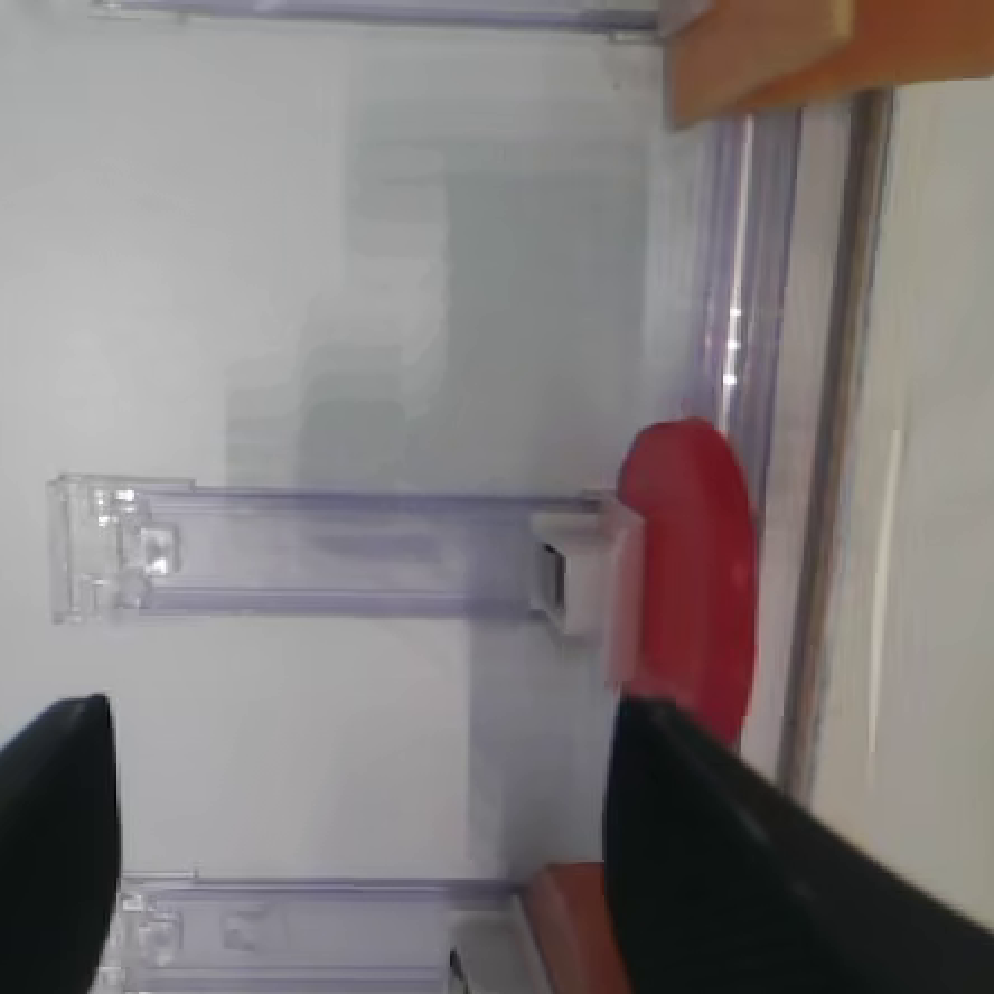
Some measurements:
Check the distance from my fingertips to the tomato slice at (695, 574). (Unit: centimetres) Reply in plain English.
=> 12.9 centimeters from the fingertips.
